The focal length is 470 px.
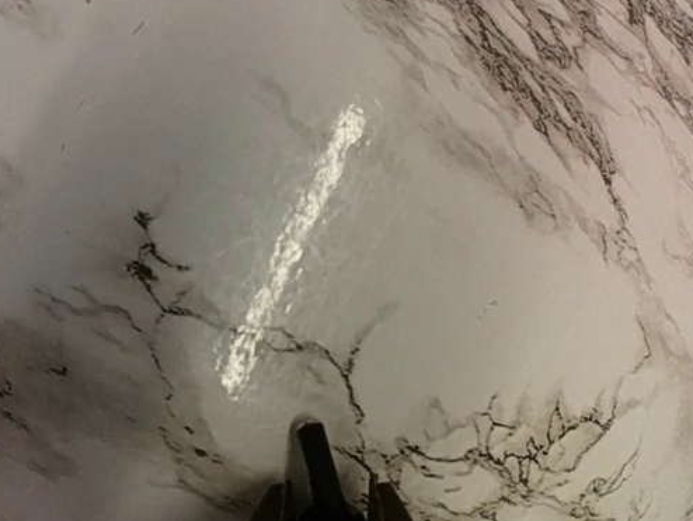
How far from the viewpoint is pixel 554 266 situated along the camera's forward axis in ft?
0.401

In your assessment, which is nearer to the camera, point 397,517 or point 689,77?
point 397,517

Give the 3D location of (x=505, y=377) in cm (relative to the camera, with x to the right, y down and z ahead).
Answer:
(4.1, 3.0, 11.6)

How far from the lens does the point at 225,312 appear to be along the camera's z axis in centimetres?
9.3

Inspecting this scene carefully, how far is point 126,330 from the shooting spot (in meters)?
0.086

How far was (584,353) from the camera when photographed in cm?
12.6

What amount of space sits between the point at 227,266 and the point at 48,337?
4.0cm

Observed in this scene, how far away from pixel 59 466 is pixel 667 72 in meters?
0.233

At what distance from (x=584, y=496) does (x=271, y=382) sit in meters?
0.111

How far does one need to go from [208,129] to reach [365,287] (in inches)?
1.86

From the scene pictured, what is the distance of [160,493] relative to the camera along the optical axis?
0.284 feet

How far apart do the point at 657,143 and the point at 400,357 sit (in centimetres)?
12.5

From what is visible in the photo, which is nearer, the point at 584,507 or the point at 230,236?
the point at 230,236

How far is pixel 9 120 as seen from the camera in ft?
0.254

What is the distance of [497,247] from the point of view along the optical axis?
11.6 cm

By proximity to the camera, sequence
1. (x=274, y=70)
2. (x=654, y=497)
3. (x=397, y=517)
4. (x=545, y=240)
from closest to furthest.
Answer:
(x=397, y=517)
(x=274, y=70)
(x=545, y=240)
(x=654, y=497)

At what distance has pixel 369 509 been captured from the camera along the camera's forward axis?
9.1cm

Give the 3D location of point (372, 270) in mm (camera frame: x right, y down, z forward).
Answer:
(6, 2, 104)

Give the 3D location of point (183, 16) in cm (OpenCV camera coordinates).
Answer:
(-3.5, -5.4, 9.0)

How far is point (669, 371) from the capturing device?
0.471 ft

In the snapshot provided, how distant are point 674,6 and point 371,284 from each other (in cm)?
19.5

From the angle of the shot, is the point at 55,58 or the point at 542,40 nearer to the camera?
the point at 55,58

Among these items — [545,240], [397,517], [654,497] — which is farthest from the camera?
[654,497]
